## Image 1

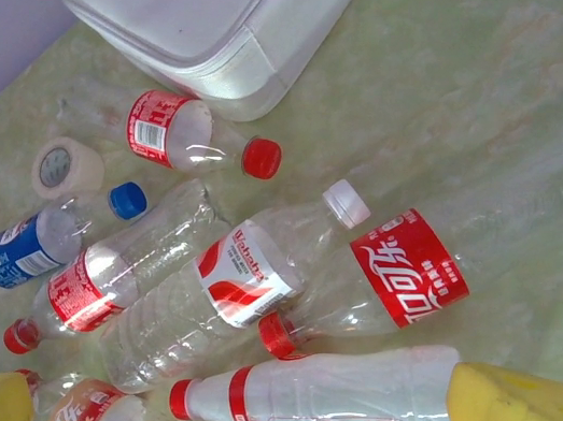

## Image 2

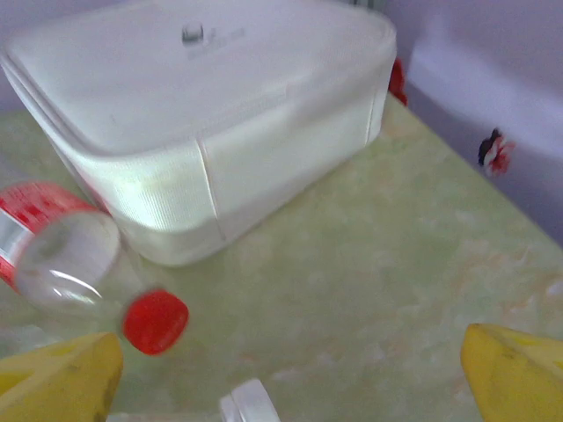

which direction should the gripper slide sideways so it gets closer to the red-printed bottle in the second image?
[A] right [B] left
B

